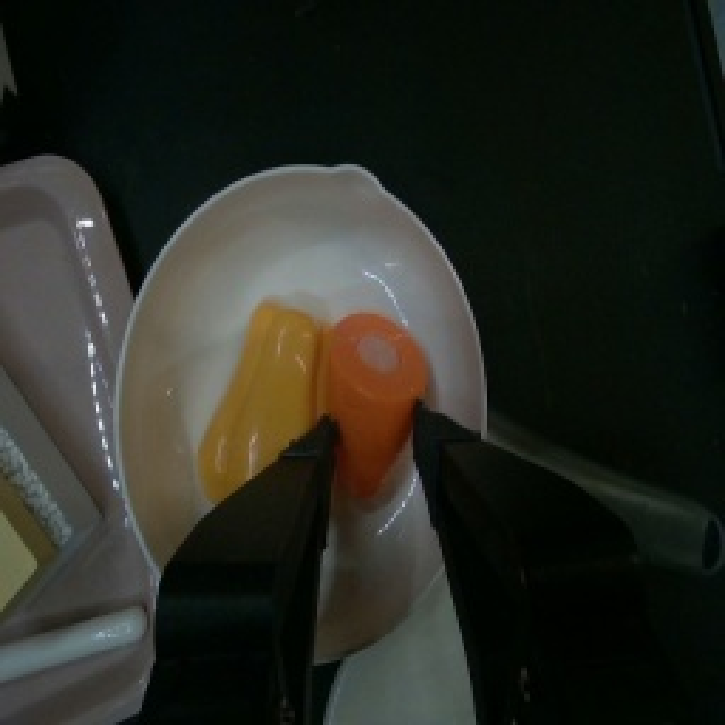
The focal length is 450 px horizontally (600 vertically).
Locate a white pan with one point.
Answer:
(171, 312)

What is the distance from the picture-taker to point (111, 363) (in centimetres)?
16.2

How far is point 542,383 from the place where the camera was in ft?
0.59

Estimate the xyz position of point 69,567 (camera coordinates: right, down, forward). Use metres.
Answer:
(-0.101, 0.052, 0.151)

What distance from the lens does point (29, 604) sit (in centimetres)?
14.7

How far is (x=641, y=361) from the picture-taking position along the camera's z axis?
0.604 ft

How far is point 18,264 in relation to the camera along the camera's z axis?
159 mm

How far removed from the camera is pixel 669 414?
18.5 cm

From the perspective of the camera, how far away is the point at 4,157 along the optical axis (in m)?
0.16

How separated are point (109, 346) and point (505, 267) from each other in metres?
0.15

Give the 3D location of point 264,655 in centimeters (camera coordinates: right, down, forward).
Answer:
(-1.6, 3.4, 6.9)

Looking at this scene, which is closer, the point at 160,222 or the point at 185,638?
the point at 185,638

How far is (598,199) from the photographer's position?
0.602 ft

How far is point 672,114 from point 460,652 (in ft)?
0.62

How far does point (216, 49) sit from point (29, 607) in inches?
6.49

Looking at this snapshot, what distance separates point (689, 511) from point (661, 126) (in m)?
0.12

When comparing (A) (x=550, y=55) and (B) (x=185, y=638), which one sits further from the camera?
(A) (x=550, y=55)
